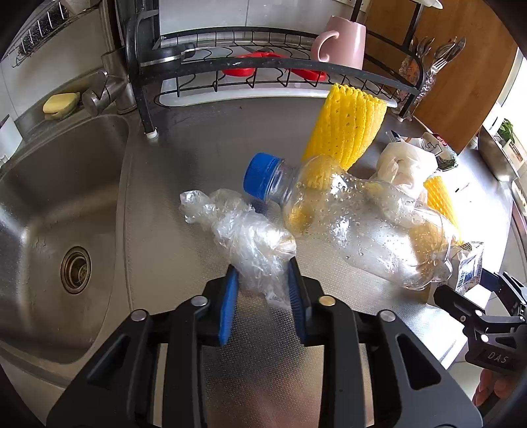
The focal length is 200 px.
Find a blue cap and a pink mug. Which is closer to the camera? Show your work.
Blue cap: at (260, 170), depth ~ 12.2 cm
Pink mug: at (341, 51), depth ~ 22.5 cm
Compare the depths: 12.2 < 22.5
Closer to the camera: blue cap
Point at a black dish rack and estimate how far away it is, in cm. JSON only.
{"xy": [191, 52], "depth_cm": 15.9}
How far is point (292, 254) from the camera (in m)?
0.112
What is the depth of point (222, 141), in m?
0.193
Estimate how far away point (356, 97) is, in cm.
10.0
